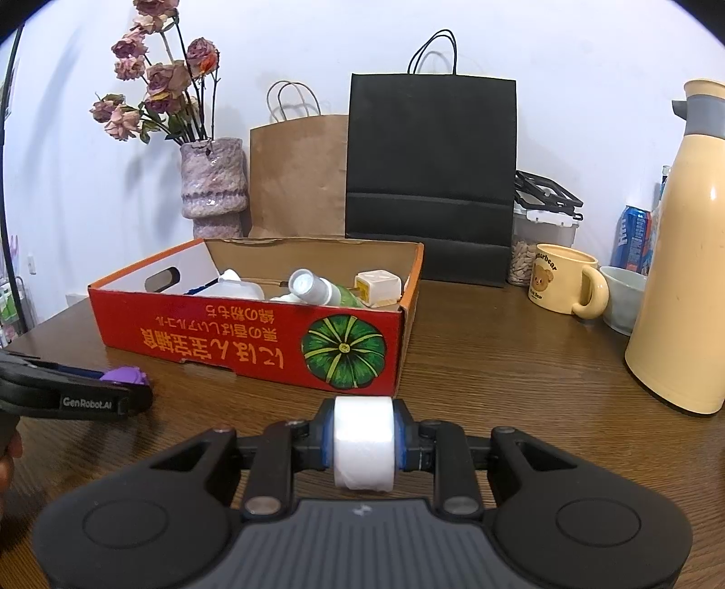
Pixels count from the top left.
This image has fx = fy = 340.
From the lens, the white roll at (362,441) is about 0.100 m away.
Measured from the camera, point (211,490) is 0.063 m away.
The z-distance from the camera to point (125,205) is 0.725 m.
